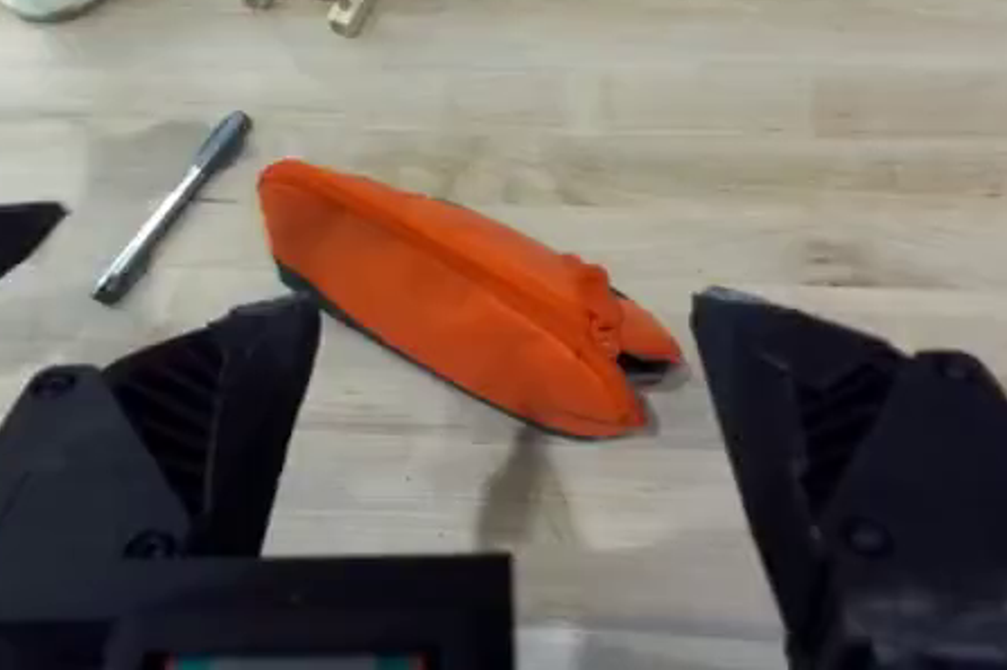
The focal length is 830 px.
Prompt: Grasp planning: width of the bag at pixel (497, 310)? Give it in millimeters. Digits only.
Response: 82

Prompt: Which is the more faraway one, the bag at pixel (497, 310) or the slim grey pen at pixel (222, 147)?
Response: slim grey pen

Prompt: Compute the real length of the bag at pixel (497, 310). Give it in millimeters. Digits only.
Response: 198

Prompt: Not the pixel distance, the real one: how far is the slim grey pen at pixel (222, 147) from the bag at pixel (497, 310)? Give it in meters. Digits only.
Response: 0.233

